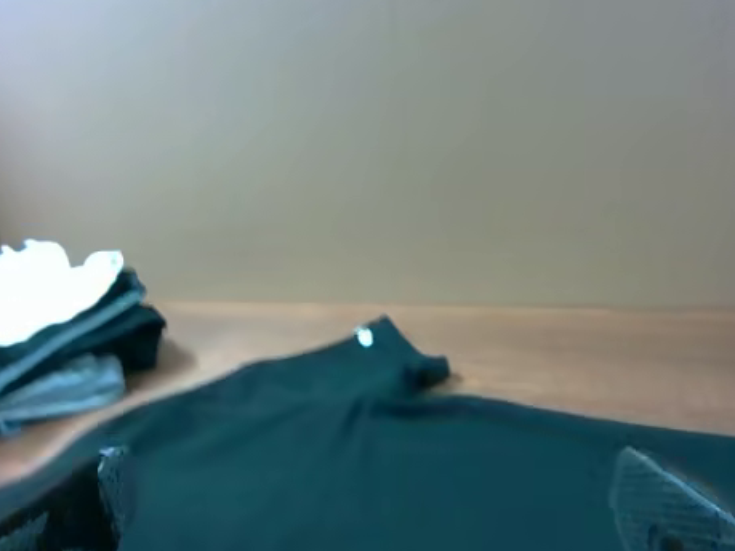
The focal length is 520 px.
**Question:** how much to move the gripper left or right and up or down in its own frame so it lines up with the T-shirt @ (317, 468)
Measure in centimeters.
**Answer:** left 4.6 cm; down 23.1 cm

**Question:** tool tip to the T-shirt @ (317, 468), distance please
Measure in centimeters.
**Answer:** 33.5 cm

